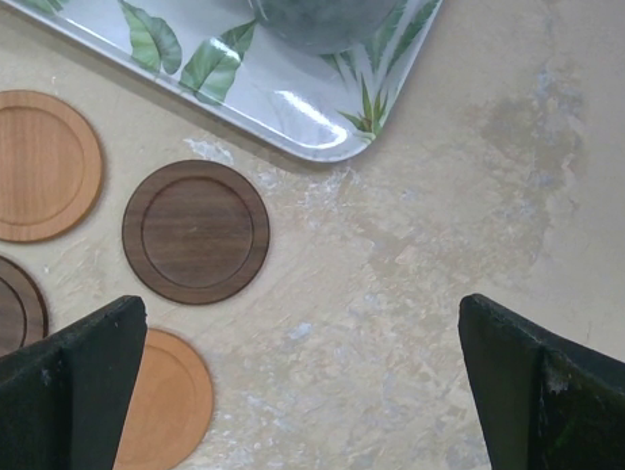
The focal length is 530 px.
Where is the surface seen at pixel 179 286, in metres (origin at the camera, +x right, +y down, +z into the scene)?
(-0.082, 0.032, 0.326)

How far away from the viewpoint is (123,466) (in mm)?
313

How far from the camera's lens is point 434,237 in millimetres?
371

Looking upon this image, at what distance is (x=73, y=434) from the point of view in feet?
0.337

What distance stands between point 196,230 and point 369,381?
151 millimetres

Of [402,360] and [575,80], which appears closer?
[402,360]

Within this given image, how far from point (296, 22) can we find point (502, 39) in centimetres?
17.8

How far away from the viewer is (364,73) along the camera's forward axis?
362mm

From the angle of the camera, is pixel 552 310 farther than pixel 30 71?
Yes

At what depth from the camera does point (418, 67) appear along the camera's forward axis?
0.376 meters

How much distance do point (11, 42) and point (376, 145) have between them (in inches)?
9.28

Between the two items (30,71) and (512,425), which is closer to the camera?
(512,425)

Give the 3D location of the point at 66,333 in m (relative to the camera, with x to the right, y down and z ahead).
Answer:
(-0.053, 0.021, 0.112)

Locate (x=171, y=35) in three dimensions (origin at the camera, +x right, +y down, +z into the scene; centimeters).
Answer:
(-8.8, -12.4, 33.2)

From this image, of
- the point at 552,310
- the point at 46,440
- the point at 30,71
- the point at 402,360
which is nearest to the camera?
the point at 46,440

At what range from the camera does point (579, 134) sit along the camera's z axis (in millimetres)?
403

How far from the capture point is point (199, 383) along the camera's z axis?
324 mm

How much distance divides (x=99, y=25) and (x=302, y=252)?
0.616 feet

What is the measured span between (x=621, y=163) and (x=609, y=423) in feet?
1.297

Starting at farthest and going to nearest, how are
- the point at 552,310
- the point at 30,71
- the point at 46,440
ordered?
the point at 552,310 → the point at 30,71 → the point at 46,440

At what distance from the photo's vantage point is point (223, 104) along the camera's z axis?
1.109 feet

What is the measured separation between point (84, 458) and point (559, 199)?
0.376m

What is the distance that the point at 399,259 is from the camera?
1.193 feet
